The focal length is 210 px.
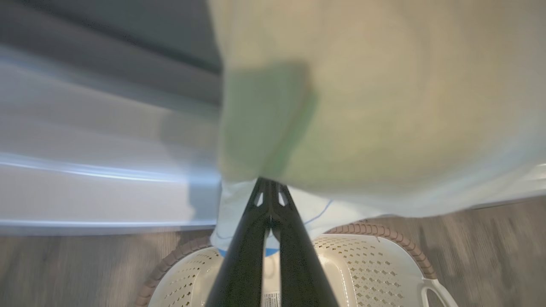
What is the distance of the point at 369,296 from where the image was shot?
263 millimetres

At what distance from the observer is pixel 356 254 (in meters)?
0.26

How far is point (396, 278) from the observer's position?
22.5 cm

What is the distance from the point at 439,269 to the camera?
368mm

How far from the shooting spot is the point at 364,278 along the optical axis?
0.27 metres

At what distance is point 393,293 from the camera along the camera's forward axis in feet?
0.75

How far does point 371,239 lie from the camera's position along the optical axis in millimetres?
222

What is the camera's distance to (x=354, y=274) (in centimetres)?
28.1
